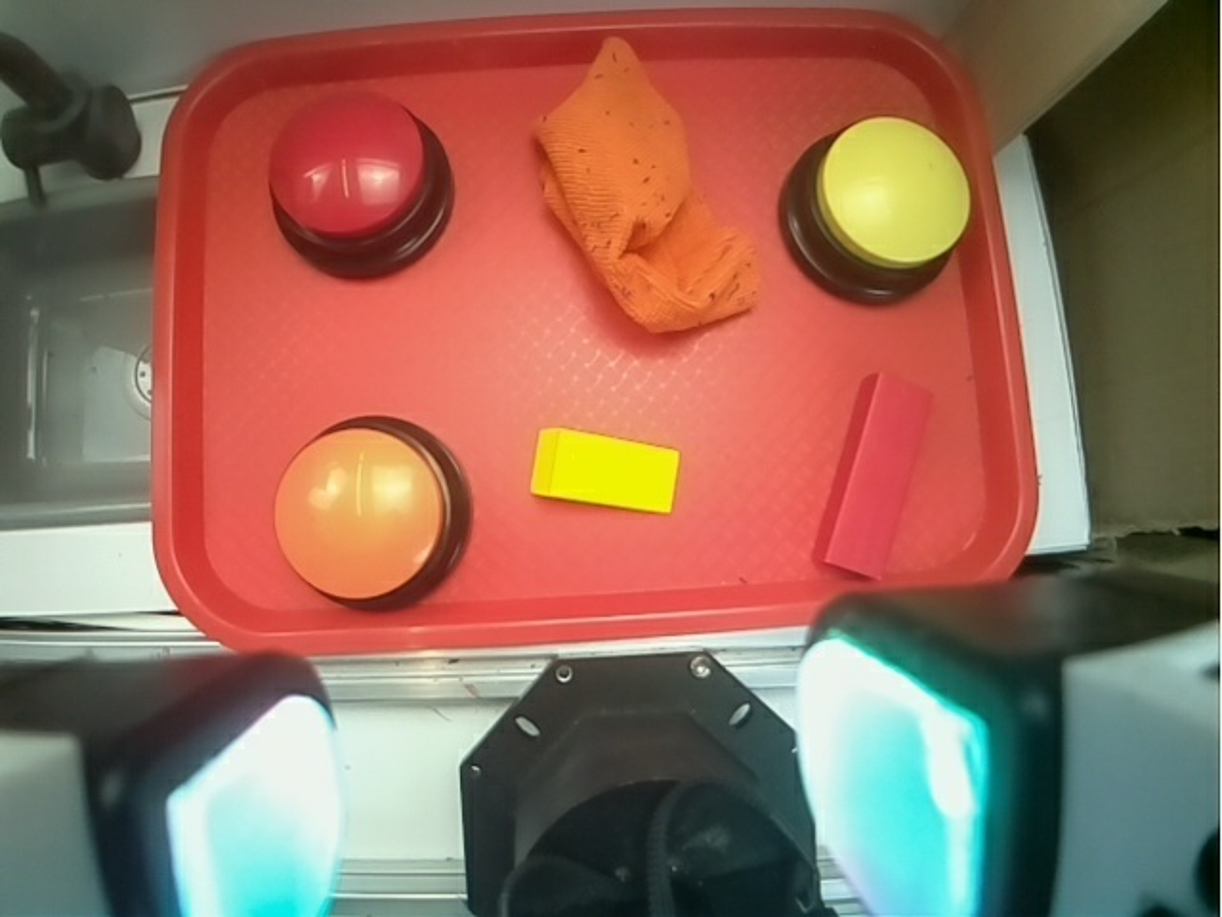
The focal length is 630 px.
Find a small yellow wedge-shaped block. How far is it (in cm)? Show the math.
Location: (602, 470)
Endpoints: (535, 460), (677, 483)
Span in pixels = sqrt((677 - 535)**2 + (483 - 460)**2) = 144 px
Physical span ~ 6.6 cm
Distance from the camera = focal length * physical span / span in pixels = 630 * 6.6 / 144 = 28.9 cm
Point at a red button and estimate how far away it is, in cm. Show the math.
Location: (358, 180)
Endpoints: (270, 170), (428, 170)
Span in pixels = 428 - 270 = 158 px
Physical span ~ 7.3 cm
Distance from the camera = focal length * physical span / span in pixels = 630 * 7.3 / 158 = 29.1 cm
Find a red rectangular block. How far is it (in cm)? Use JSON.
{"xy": [875, 474], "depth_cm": 28.9}
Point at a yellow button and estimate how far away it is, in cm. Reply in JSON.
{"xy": [884, 205], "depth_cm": 27.7}
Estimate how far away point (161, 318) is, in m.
0.289
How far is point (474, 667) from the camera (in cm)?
28.8
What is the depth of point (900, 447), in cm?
29.2
